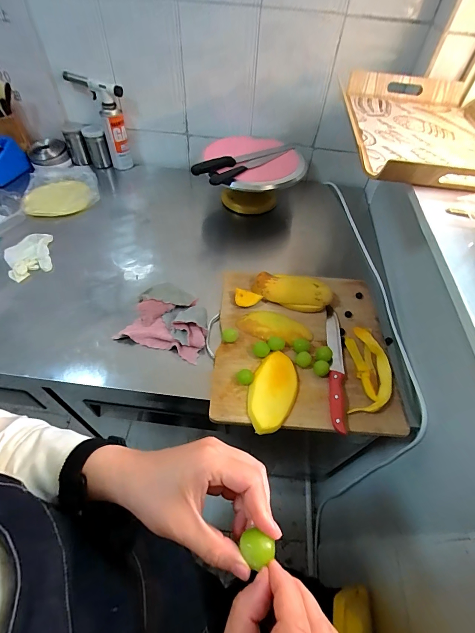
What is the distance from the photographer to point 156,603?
281 millimetres

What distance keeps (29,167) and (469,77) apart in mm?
1169

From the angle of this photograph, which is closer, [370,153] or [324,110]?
[370,153]

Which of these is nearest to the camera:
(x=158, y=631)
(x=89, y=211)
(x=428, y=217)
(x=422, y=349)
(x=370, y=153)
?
(x=158, y=631)

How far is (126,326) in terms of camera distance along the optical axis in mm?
631

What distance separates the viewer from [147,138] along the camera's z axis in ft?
3.140

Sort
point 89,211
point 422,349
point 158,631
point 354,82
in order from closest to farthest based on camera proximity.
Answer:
point 158,631
point 422,349
point 354,82
point 89,211

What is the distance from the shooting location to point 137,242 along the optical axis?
79.7cm

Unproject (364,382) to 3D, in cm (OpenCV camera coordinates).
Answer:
(23.2, 12.0, 55.7)

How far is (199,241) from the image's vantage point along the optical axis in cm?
93.1

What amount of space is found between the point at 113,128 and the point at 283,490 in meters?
1.358

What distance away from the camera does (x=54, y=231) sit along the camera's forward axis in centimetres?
81.4

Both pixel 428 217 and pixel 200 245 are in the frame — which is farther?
pixel 200 245

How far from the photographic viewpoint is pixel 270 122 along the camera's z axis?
91.5cm

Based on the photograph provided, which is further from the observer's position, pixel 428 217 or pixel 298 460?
pixel 298 460

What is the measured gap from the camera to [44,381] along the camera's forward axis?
56.1 centimetres

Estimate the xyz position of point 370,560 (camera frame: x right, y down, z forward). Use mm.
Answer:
(296, 541, 677)

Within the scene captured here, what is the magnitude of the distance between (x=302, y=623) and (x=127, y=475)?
0.150 metres

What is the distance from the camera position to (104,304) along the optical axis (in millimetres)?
679

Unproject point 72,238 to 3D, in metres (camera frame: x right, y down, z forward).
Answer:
(-0.435, -0.205, 0.802)

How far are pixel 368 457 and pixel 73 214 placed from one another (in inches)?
39.09

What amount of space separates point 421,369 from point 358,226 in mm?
554

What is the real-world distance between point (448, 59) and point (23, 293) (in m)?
1.056
